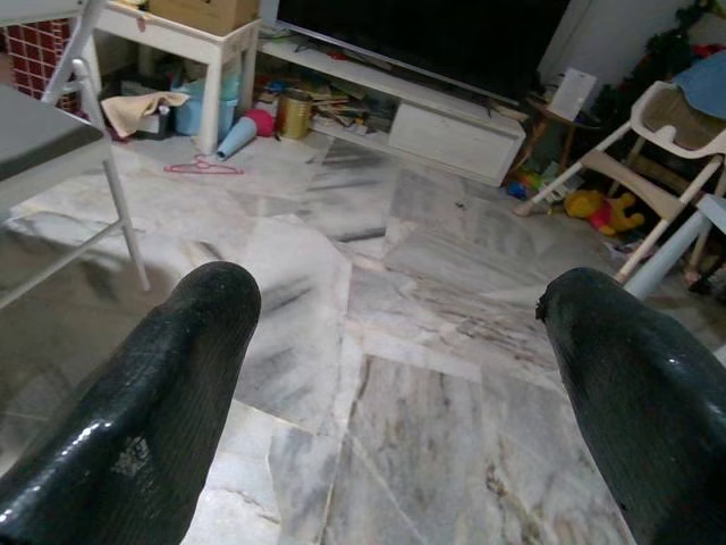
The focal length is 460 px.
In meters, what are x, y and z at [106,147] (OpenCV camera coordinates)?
(-0.477, -0.220, 0.844)

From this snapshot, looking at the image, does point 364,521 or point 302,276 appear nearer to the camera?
point 364,521

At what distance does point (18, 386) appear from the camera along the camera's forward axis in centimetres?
85.0

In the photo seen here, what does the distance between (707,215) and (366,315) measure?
1.10 meters

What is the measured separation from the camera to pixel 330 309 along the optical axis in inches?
48.52

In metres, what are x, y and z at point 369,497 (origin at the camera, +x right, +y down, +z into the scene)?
(0.011, 0.446, 0.877)

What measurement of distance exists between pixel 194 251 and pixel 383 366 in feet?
1.98

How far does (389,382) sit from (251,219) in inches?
26.90

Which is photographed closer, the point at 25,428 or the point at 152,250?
the point at 25,428

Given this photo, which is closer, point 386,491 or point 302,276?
point 386,491

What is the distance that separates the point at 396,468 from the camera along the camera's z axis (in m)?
0.94

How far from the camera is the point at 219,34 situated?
1.59m

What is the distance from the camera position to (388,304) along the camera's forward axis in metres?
1.31

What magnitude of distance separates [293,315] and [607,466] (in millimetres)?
1126

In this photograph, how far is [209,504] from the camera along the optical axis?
0.79 metres

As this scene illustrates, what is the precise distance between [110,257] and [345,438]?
0.73m

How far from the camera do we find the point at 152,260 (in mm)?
1186

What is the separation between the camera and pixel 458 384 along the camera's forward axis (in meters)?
1.16

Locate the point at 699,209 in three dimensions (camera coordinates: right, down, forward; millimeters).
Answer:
(1059, -177, 1438)

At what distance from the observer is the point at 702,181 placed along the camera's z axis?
160.9 cm

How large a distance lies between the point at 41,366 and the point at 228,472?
0.42 meters
